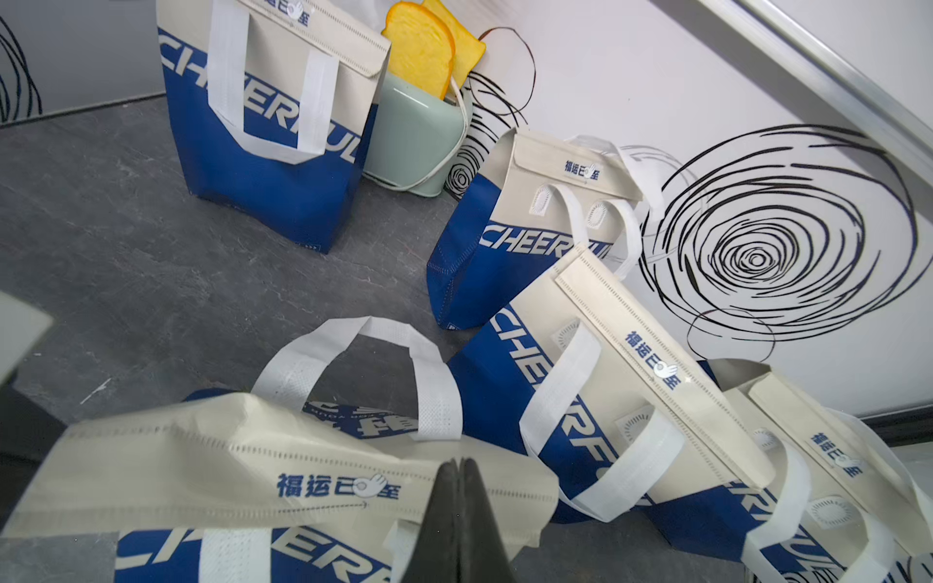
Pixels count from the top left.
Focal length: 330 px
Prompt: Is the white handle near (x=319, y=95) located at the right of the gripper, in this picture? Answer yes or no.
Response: No

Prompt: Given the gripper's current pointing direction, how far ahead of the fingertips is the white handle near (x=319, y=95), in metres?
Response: 0.261

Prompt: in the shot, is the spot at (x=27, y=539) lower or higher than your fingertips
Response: Lower

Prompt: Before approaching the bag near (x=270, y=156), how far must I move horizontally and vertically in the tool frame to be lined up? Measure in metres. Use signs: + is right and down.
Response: -0.178, -0.056

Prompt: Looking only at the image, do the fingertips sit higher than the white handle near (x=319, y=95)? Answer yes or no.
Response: No

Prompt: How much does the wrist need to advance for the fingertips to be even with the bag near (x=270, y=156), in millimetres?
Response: 261

